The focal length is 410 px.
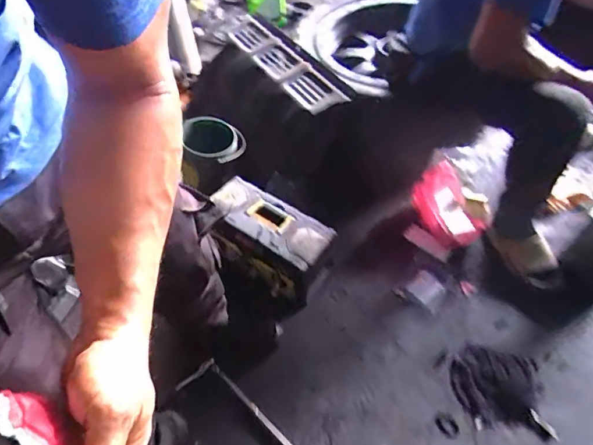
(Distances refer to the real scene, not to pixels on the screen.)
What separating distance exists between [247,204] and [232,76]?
61.2 centimetres

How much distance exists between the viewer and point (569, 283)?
118.8cm

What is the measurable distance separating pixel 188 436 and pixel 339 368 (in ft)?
1.30

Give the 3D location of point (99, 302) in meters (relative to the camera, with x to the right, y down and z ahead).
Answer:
(-0.154, 0.062, 0.316)

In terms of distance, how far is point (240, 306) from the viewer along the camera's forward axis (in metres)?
1.07

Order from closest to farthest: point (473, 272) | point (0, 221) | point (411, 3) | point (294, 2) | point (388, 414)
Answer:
point (0, 221) → point (388, 414) → point (473, 272) → point (411, 3) → point (294, 2)

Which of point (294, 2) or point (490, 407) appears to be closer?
point (490, 407)

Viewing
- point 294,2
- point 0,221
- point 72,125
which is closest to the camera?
point 72,125

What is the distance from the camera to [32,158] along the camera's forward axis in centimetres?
42.3

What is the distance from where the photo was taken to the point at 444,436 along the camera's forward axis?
0.97 m

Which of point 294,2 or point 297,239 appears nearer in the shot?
point 297,239

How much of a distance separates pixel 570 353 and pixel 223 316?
866mm

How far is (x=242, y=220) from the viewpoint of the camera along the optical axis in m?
1.10

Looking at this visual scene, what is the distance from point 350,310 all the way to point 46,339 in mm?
784

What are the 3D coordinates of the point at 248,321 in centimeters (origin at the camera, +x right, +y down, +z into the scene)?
(-12.6, 25.5, 106.7)

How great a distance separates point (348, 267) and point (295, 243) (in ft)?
0.83

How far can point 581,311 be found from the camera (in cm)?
114.4

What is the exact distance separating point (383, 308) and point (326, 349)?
0.20 m

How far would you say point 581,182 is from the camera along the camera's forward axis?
1402 millimetres

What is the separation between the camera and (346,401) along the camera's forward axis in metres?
1.01

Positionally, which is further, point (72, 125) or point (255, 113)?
point (255, 113)

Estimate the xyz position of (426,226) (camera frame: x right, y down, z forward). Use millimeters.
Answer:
(392, 11, 1290)

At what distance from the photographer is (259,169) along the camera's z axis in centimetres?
152.9
